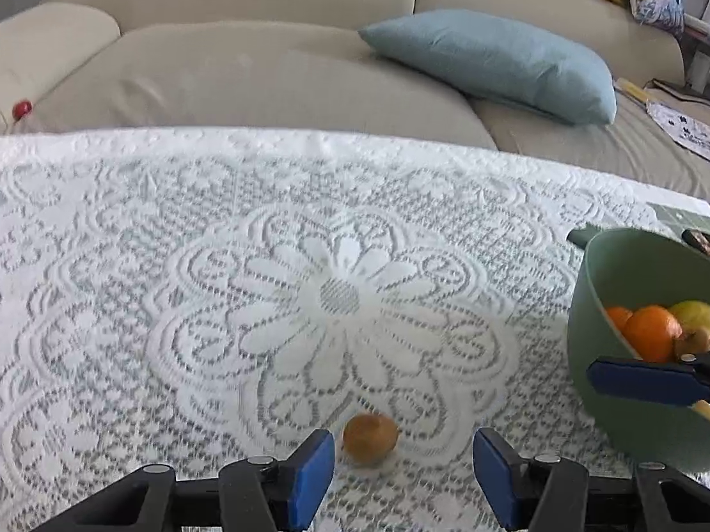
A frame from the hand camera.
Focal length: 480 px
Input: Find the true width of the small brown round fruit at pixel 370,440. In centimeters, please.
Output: Approx. 3 cm.
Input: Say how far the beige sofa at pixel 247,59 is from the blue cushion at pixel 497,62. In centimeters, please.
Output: Approx. 40 cm.
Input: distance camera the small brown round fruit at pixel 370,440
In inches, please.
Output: Approx. 9 in.
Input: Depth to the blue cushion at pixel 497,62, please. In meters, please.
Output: Approx. 0.68 m.
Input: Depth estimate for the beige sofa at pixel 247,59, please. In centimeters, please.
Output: Approx. 64 cm.
